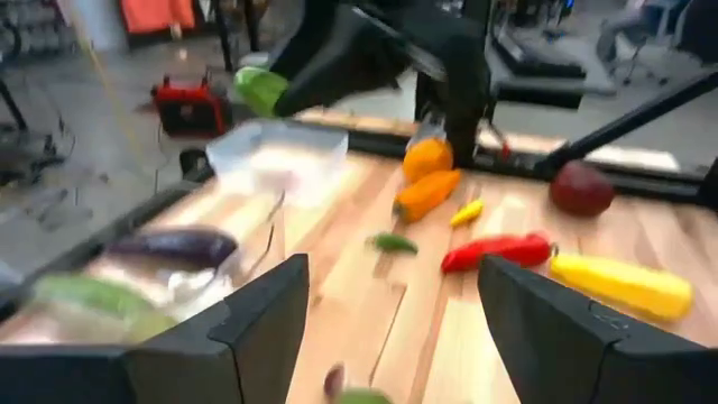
**Question:** Is the glossy purple eggplant on the left or right of the gripper as seen in the photo?
**Answer:** left

**Question:** Robot self-check: advance 200 millimetres in gripper direction; still short of the green pepper at pixel 393,242? Reply YES or NO.
**Answer:** YES

**Question:** How far forward along the approach axis does the glossy purple eggplant sit relative to the gripper's fingertips?
**Answer:** 258 millimetres

